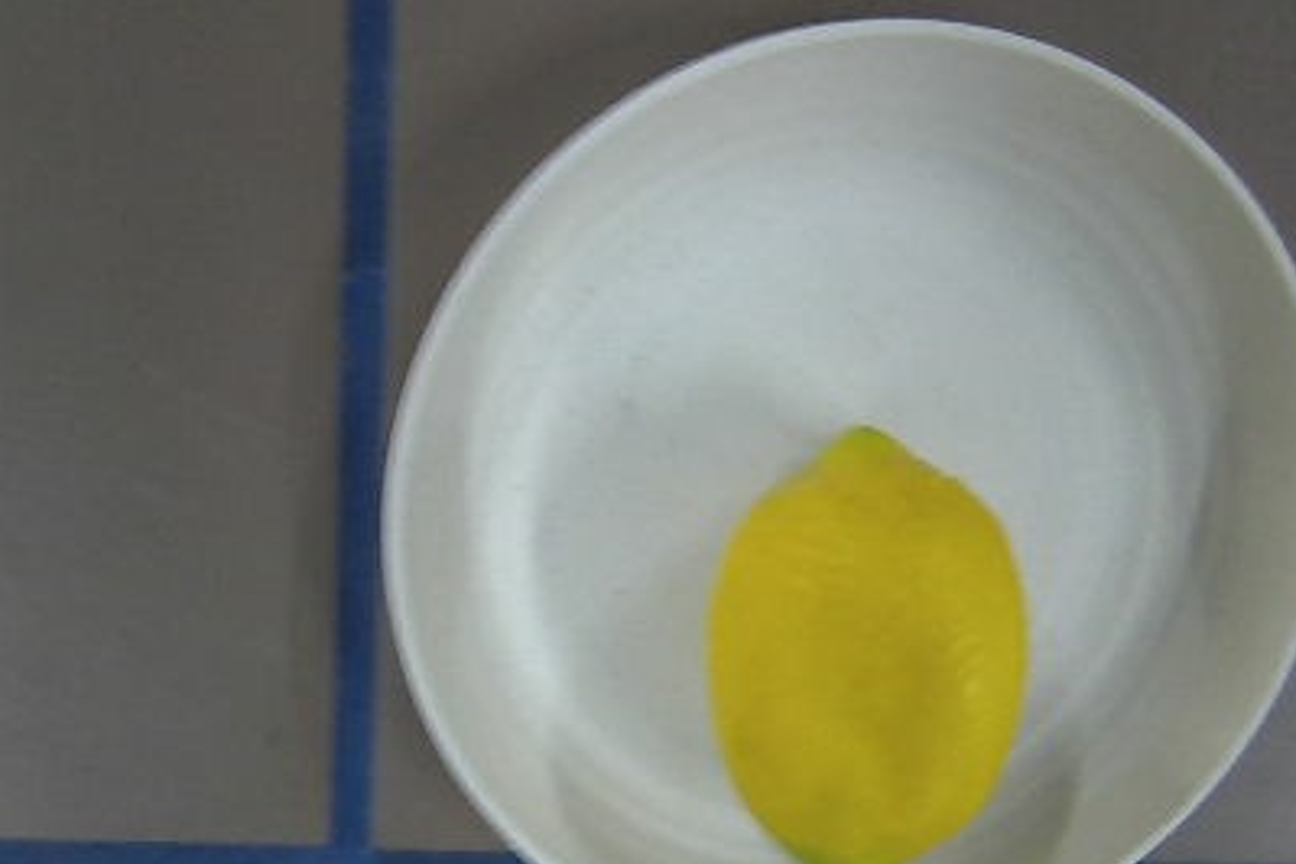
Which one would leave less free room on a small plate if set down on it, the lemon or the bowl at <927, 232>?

The bowl

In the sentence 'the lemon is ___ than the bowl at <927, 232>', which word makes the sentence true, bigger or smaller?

Smaller

